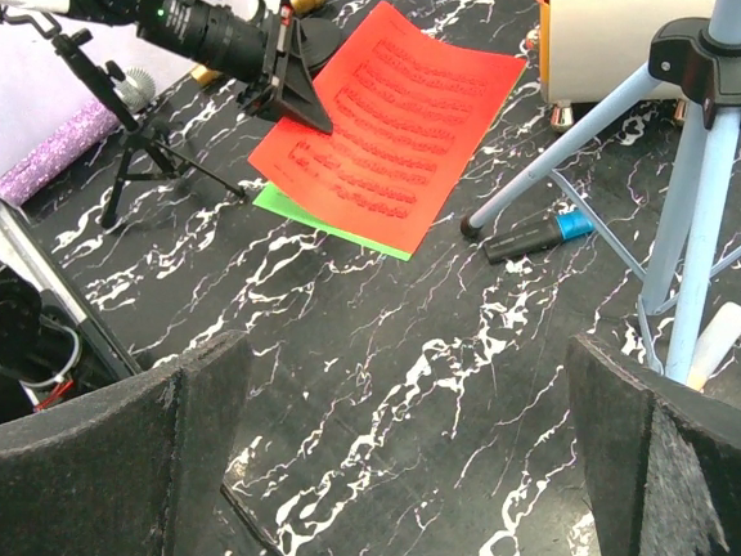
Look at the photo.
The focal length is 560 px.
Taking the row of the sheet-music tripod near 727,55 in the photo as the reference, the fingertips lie below it.
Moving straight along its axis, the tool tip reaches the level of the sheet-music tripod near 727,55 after 14.1 cm.
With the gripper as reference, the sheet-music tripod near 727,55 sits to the right.
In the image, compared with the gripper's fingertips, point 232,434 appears lower.
